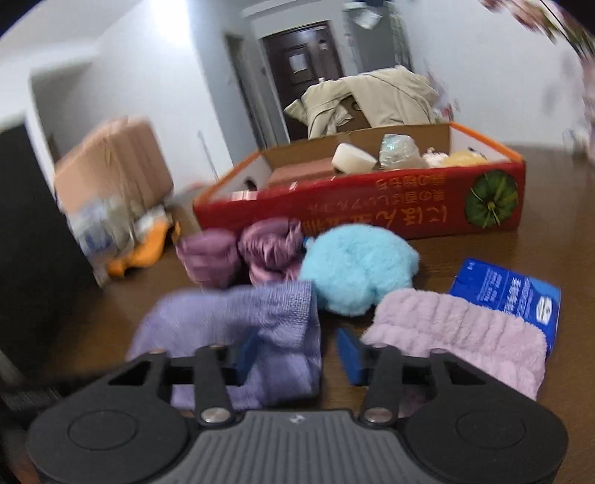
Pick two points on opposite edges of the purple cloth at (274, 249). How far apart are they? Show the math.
Physical span ≈ 5.3 cm
Opposite edges: (242, 254), (302, 246)
Apparent span = √((302 − 242)² + (254 − 246)²) = 61 px
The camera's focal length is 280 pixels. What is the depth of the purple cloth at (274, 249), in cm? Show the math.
Depth = focal length × physical span ÷ apparent span = 280 × 5.3 ÷ 61 = 24.3 cm
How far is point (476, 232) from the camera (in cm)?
22.7
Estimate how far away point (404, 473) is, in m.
0.038
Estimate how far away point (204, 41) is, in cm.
207.2
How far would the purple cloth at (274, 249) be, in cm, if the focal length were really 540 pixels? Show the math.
Depth = focal length × physical span ÷ apparent span = 540 × 5.3 ÷ 61 = 46.9 cm
